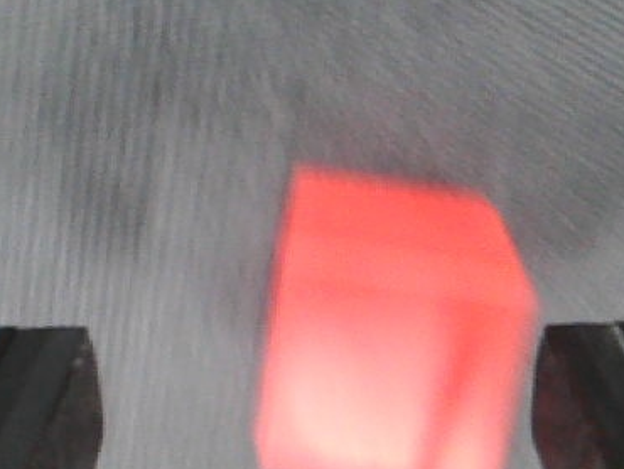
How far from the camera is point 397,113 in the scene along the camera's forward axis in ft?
0.424

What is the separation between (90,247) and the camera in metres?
0.140

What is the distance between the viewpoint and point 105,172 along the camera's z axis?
0.443 feet

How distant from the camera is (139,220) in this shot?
0.138 meters

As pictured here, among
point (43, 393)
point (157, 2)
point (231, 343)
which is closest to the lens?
point (43, 393)

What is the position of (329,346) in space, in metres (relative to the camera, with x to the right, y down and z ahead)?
(0.002, 0.014, 0.110)

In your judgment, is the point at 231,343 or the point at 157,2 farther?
the point at 231,343

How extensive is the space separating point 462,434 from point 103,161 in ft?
0.226

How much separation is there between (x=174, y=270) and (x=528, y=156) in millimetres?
61

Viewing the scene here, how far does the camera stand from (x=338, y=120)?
0.426 ft

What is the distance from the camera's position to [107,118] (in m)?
0.131

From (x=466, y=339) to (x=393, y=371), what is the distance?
1.0cm

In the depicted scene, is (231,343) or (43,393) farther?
(231,343)

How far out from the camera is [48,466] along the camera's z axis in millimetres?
96

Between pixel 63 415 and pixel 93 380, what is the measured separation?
0.015 metres

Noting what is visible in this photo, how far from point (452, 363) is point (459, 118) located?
40 millimetres

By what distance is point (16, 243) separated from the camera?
0.462 ft

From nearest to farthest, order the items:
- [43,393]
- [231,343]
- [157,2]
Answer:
[43,393], [157,2], [231,343]

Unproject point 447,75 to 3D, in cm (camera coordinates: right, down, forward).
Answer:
(2.1, -2.4, 12.6)

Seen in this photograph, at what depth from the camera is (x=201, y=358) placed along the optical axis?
0.148 meters

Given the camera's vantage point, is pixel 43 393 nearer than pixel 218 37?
Yes

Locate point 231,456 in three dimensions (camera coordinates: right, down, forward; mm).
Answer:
(-14, 40, 155)
